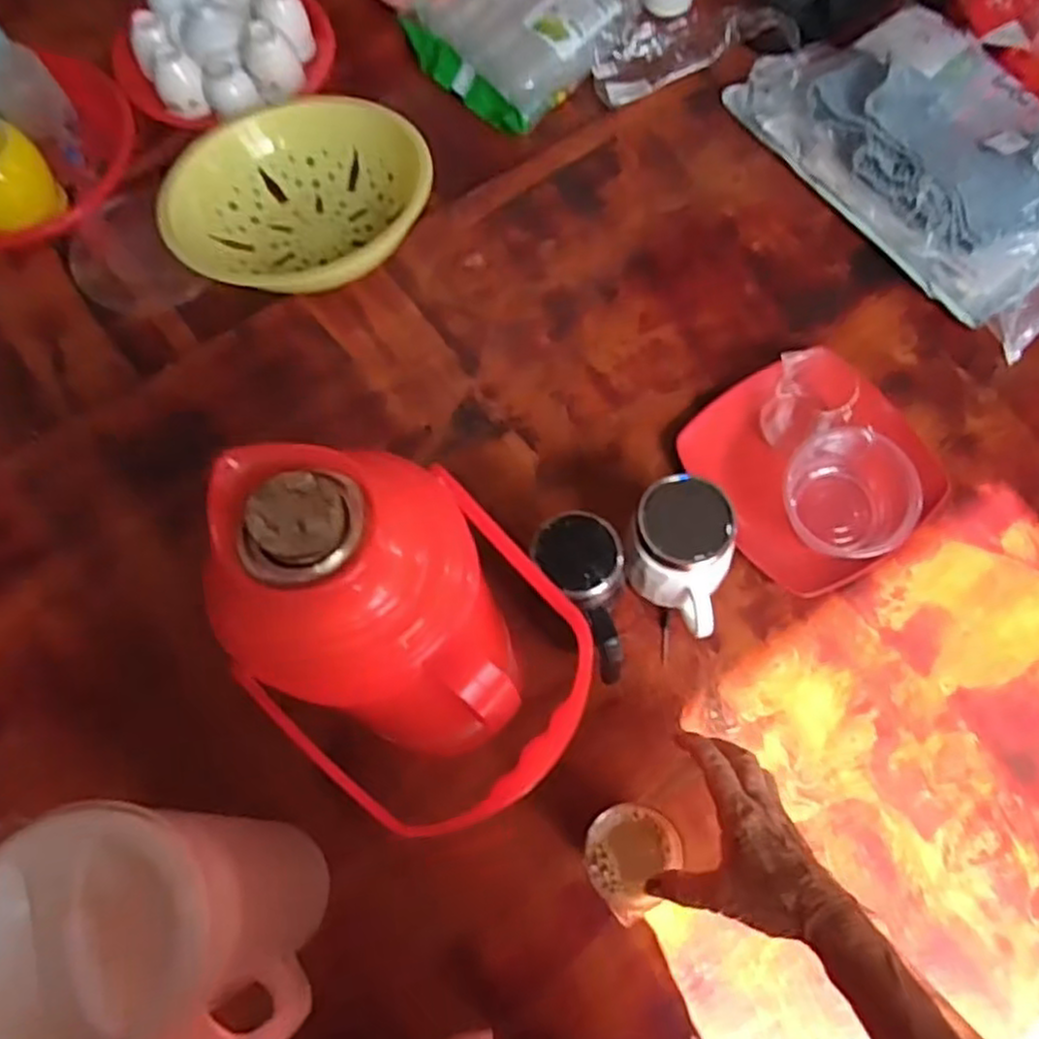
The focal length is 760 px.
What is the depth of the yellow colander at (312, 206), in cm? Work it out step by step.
Edge pixels: (158, 192), (432, 190)
Actual size ≈ 27.4 cm
Apparent size = √((432 - 158)² + (192 - 190)²) = 274 px
Distance = focal length × actual size / apparent size = 760 × 27.4 / 274 = 76.0 cm
